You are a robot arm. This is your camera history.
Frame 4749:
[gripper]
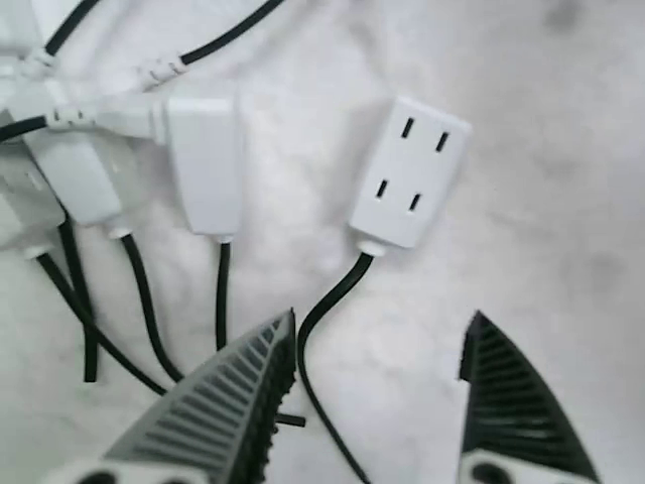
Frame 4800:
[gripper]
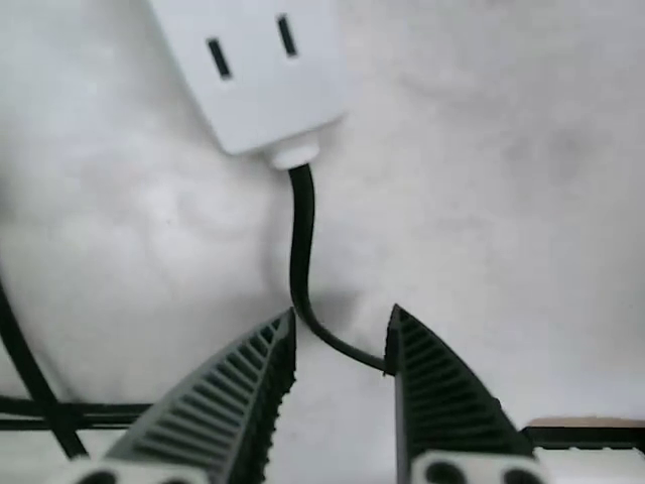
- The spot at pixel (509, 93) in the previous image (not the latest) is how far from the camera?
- 16.0 cm
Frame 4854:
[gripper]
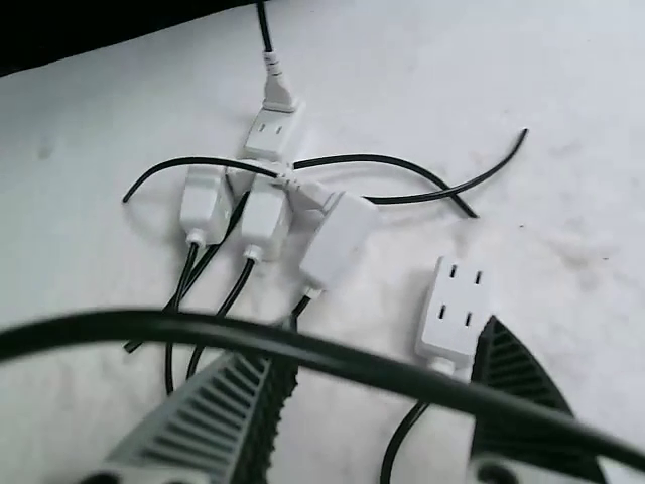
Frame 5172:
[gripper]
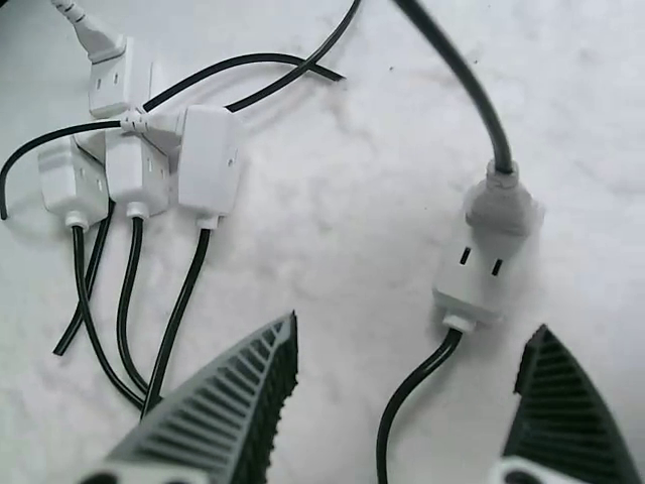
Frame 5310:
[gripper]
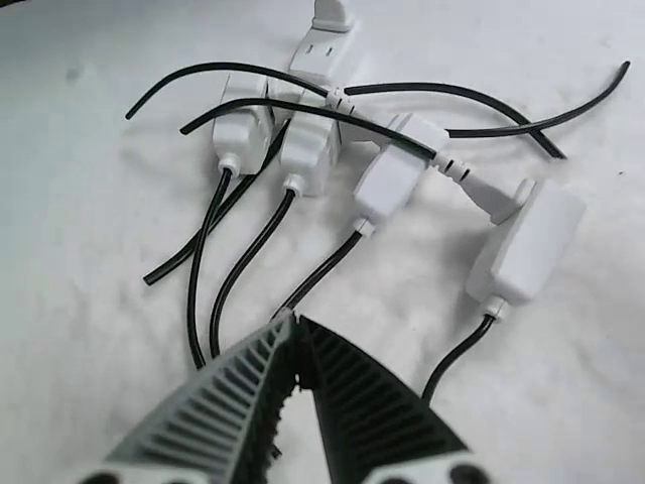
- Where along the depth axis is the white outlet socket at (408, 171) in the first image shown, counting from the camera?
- 15.4 cm
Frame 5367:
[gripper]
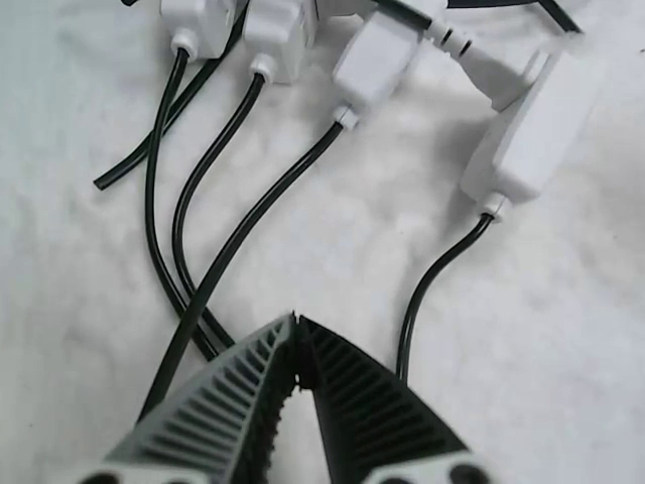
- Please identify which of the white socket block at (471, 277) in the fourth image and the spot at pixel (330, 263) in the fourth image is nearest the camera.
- the white socket block at (471, 277) in the fourth image
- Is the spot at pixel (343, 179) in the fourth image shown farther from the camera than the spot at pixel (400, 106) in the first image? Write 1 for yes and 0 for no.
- 1
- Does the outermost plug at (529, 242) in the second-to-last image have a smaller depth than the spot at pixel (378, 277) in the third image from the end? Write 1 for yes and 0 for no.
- 1
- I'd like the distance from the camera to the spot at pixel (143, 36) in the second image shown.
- 9.4 cm
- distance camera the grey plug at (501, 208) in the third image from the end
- 15.5 cm
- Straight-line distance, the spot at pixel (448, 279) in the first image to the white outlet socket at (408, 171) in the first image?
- 5.2 cm
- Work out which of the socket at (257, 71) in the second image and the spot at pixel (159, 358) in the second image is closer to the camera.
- the socket at (257, 71) in the second image
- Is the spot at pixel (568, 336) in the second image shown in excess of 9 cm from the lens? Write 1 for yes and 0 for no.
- 1
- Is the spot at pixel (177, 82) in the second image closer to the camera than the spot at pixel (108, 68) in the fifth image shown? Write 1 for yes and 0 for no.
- 1
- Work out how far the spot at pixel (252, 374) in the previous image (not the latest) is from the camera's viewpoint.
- 10.0 cm
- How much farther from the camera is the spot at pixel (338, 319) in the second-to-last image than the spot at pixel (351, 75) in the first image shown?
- 2.8 cm
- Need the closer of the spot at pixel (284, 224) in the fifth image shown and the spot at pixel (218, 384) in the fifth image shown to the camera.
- the spot at pixel (218, 384) in the fifth image shown
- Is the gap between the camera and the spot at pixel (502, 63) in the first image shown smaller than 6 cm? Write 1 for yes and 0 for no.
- 0
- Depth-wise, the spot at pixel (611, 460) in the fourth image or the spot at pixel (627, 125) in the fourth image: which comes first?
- the spot at pixel (611, 460) in the fourth image
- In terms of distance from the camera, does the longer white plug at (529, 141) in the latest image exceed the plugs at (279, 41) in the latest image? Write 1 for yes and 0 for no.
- 0
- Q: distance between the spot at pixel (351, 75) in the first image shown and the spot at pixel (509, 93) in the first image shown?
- 5.6 cm
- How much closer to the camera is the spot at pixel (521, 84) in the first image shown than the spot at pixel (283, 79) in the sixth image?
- 2.8 cm
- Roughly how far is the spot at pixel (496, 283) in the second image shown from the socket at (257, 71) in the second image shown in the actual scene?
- 9.5 cm
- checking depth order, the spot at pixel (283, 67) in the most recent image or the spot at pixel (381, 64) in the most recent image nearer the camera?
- the spot at pixel (381, 64) in the most recent image
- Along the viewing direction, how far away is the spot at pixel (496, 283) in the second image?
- 13.8 cm
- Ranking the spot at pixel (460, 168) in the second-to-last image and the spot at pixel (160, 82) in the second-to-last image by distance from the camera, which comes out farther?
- the spot at pixel (160, 82) in the second-to-last image
